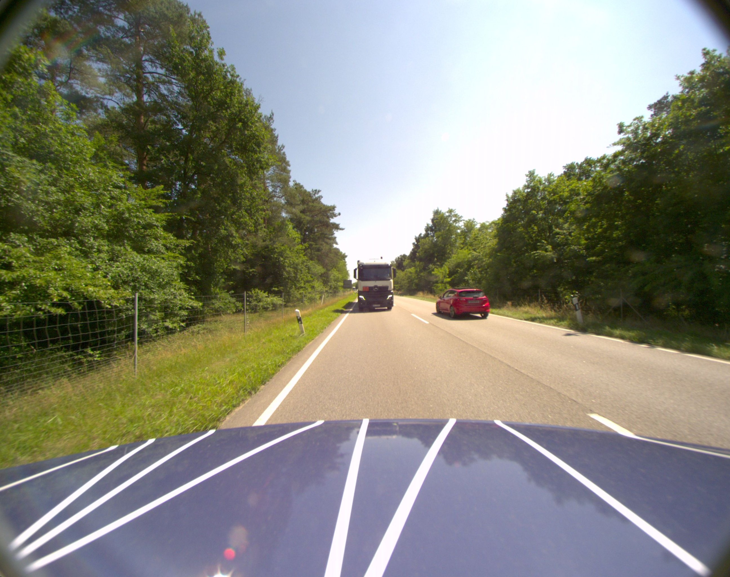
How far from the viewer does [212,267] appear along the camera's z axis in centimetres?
1629

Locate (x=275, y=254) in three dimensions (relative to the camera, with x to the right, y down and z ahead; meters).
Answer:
(-9.01, -3.65, 25.37)

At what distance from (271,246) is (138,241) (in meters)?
15.9

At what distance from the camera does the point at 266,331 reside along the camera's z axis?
10778mm

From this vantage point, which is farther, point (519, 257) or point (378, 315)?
point (519, 257)

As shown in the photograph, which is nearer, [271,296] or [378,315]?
[378,315]

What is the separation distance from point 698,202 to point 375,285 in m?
14.7

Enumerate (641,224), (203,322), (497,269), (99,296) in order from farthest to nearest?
(497,269), (203,322), (641,224), (99,296)

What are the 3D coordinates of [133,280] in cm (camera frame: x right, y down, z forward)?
(-686, -33, 754)

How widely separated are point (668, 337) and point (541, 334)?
298cm

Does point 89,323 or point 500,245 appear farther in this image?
point 500,245

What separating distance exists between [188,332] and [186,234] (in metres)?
6.40

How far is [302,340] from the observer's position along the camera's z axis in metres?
8.14

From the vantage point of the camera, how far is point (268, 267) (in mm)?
25003

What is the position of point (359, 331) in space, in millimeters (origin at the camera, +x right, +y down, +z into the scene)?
(-287, 1597, 10256)

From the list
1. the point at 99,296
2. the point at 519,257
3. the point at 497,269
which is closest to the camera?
the point at 99,296

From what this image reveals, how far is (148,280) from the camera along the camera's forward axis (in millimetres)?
8038

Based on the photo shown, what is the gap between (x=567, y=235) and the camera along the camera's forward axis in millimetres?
18217

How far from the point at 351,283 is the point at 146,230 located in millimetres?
55637

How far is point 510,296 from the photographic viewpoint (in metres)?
20.1

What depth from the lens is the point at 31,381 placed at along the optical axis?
569 cm

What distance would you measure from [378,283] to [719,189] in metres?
15.2

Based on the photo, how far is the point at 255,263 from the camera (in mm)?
24441
